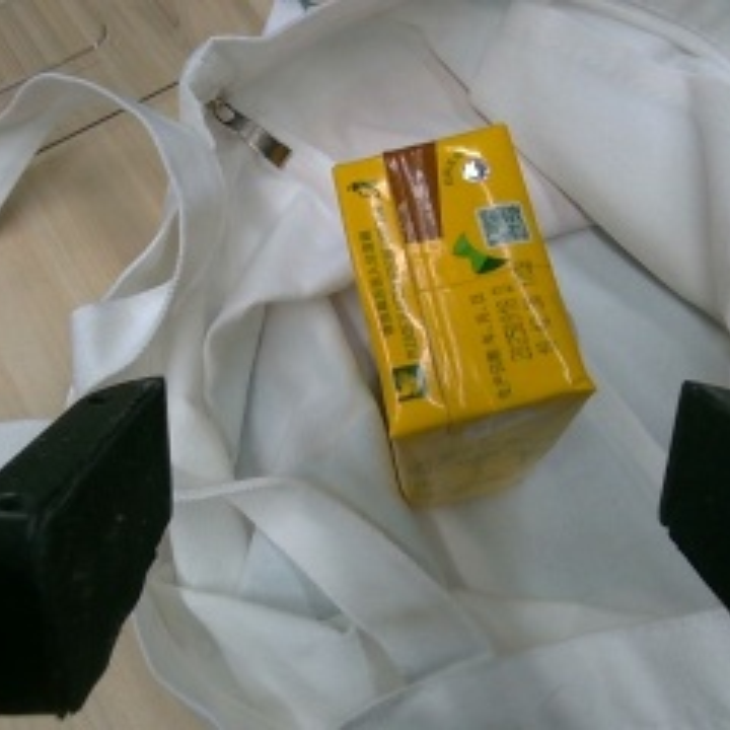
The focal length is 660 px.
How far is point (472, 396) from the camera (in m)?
0.127
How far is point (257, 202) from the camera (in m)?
0.249
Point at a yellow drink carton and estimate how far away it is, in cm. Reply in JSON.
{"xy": [463, 305], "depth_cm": 13.2}
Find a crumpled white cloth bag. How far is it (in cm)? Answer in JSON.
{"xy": [682, 196], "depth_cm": 22.6}
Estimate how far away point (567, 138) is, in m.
0.241
